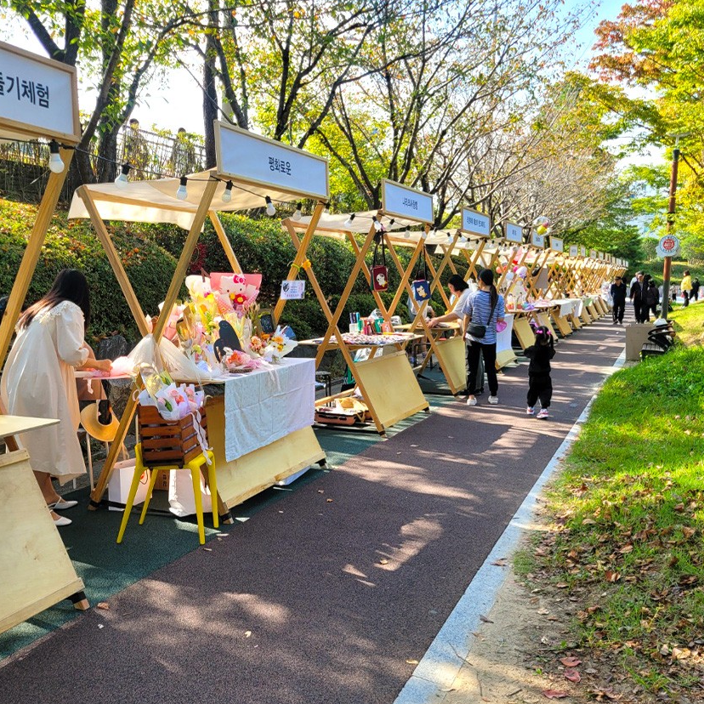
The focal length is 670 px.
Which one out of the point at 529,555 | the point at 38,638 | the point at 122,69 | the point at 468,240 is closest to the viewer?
the point at 38,638

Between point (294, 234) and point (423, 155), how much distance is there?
1021 centimetres

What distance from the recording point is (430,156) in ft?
48.4

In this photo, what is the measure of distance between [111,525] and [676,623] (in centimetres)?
379

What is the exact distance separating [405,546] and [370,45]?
1058 centimetres

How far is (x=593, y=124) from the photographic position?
1962 cm

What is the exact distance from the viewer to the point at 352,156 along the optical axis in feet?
58.3

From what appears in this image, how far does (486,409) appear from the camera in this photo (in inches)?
375

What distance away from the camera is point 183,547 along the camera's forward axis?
4.62m

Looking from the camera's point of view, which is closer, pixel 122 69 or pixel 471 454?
pixel 471 454

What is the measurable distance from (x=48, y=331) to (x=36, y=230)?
1.00 metres

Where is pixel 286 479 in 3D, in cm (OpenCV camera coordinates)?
(-58, 115, 601)

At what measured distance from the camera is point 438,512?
5.37 m

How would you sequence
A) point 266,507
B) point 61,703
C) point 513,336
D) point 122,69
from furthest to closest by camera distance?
point 513,336 > point 122,69 > point 266,507 > point 61,703

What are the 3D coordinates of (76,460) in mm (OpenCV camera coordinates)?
(-2050, 808, 4988)

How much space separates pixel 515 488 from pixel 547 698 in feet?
10.1

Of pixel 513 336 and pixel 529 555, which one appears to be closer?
pixel 529 555

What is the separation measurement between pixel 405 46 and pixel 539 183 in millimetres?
12983

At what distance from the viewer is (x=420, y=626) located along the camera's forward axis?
3.62 meters

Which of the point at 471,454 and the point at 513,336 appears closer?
the point at 471,454

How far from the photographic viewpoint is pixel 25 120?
3553mm

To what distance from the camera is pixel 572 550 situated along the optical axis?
4496 mm

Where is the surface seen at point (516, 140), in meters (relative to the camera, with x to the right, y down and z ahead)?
(4.74, -6.08, 19.24)
